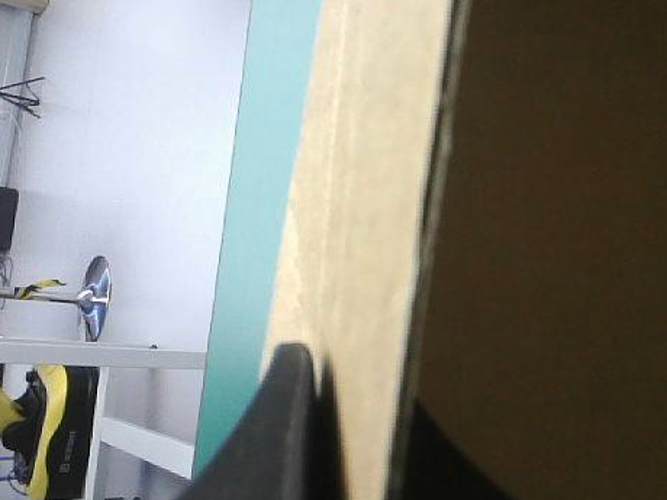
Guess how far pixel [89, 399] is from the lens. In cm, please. 249.5 cm
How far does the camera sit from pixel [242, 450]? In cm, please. 8.5 cm
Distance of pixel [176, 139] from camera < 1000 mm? no
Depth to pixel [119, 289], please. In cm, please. 260.9 cm
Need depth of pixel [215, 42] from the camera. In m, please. 2.264 m
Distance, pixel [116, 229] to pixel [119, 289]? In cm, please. 23.4 cm
